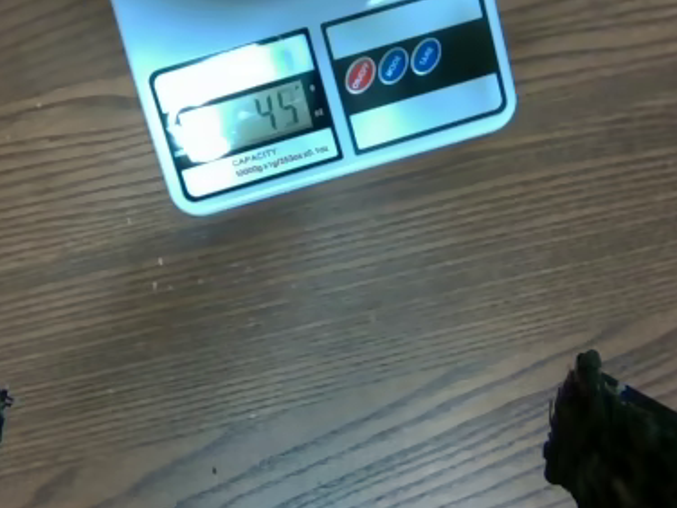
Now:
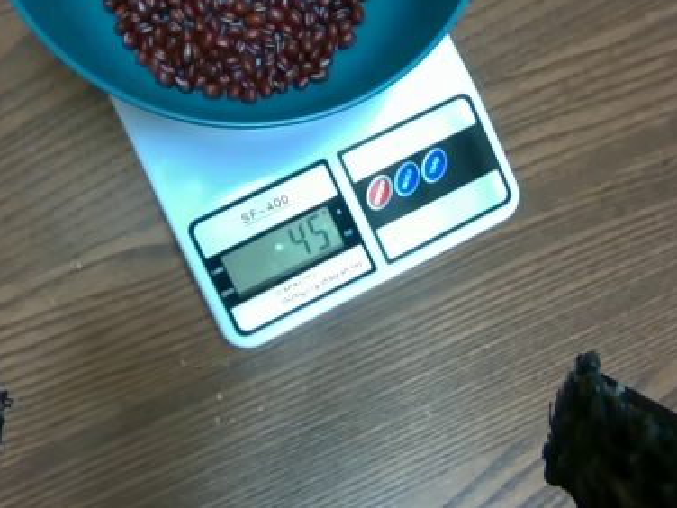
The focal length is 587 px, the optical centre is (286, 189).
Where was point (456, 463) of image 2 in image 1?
[393, 375]
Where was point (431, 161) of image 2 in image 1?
[423, 51]
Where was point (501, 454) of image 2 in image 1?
[442, 375]
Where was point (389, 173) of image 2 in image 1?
[375, 57]
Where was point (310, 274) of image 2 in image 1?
[270, 150]
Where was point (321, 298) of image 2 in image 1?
[278, 177]
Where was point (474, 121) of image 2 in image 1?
[480, 15]
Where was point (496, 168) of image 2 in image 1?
[494, 72]
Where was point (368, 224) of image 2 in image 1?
[342, 107]
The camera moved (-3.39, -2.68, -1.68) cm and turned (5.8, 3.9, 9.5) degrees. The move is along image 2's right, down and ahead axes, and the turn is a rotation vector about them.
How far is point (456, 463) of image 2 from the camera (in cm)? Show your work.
Same point in image 1: (393, 375)
Lens distortion: small
Corrected for the turn = (393, 375) rotated by (-5.8, -3.9, -9.5) degrees = (390, 422)
Parallax in x = 390 - 456 = -66 px
Pixels from centre = 390 - 286 = 104 px
Depth = (focal length * move right - pixels from centre * move ahead) / parallax = (587 * (-3.39) - 104 * (-1.68)) / (-66) = (-1989.93 - (-174.72)) / (-66) = -1815.21 / (-66) = 27.5 cm
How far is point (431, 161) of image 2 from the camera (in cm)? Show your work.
Same point in image 1: (423, 51)
Lens distortion: small
Corrected for the turn = (423, 51) rotated by (-5.8, -3.9, -9.5) degrees = (360, 97)
Parallax in x = 360 - 431 = -71 px
Pixels from centre = 360 - 286 = 74 px
Depth = (focal length * move right - pixels from centre * move ahead) / parallax = (587 * (-3.39) - 74 * (-1.68)) / (-71) = (-1989.93 - (-124.32)) / (-71) = -1865.61 / (-71) = 26.3 cm
